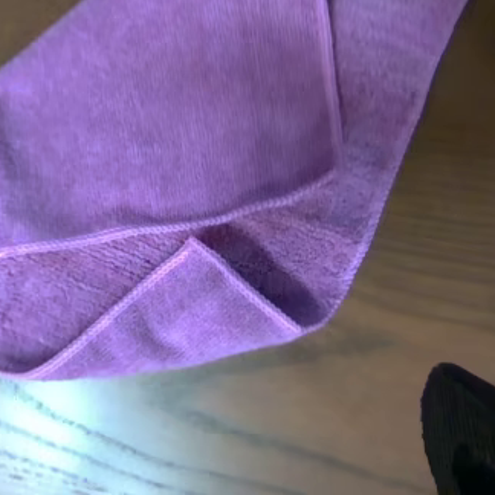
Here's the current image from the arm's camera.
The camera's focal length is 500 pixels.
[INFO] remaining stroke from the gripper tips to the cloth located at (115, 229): 5.7 inches
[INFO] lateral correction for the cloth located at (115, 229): Left
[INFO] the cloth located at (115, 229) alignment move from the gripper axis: Left 1.3 inches and down 1.3 inches
